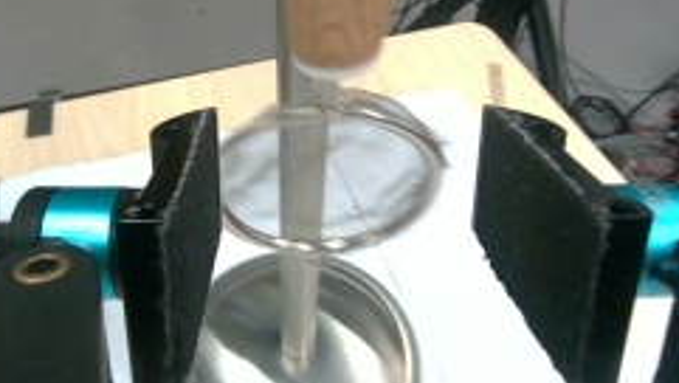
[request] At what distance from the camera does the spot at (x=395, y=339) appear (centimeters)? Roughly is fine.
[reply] 39 cm
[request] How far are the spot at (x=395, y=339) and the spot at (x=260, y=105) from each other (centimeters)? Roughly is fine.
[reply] 25 cm
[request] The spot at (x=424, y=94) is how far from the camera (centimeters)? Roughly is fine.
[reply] 54 cm
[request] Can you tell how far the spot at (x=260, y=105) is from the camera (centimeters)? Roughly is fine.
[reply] 54 cm
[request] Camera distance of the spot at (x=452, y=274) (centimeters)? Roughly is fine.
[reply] 43 cm
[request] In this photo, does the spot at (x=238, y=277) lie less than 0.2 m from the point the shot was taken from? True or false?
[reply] False
